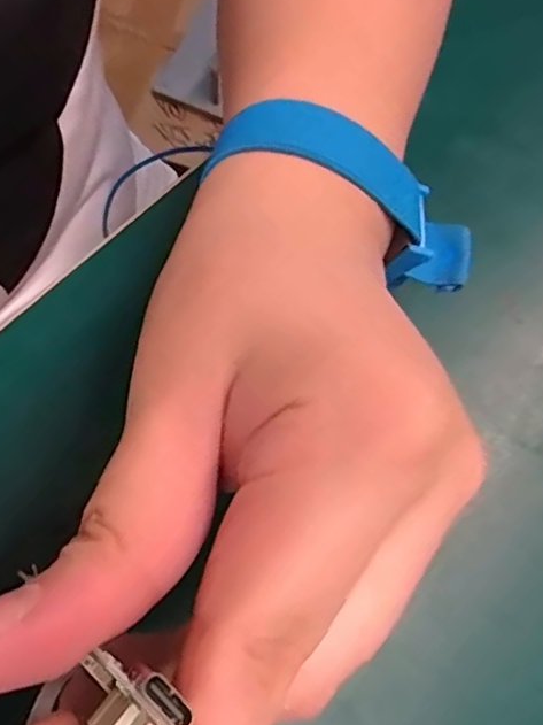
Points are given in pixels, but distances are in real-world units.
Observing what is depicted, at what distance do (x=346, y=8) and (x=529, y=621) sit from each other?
207 millimetres

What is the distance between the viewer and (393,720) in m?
0.185

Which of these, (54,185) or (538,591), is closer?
(538,591)

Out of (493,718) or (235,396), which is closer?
(235,396)

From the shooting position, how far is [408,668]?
0.190m

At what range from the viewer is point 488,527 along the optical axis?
205mm

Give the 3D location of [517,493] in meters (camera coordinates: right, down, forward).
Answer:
(0.077, 0.041, 0.209)

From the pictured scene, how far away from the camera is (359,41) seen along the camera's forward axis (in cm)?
22.3

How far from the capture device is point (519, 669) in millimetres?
193

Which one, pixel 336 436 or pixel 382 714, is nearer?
pixel 336 436

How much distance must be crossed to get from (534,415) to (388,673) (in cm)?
9.3

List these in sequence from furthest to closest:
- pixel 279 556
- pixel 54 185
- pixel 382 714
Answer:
pixel 54 185, pixel 382 714, pixel 279 556

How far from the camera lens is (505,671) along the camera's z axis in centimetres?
19.3

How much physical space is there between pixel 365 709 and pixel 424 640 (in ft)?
0.082

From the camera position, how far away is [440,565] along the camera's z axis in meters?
0.200

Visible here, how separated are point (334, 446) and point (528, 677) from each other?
142 mm

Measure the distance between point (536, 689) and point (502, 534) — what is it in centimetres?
4.2

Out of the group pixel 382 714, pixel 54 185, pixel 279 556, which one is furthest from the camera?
pixel 54 185

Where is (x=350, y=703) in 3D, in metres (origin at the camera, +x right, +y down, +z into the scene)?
(0.022, 0.093, 0.185)

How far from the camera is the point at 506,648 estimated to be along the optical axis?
19.5 cm

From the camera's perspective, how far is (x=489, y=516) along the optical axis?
0.676ft

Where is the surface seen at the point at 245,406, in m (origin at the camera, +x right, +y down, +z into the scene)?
(-0.004, 0.007, 0.105)
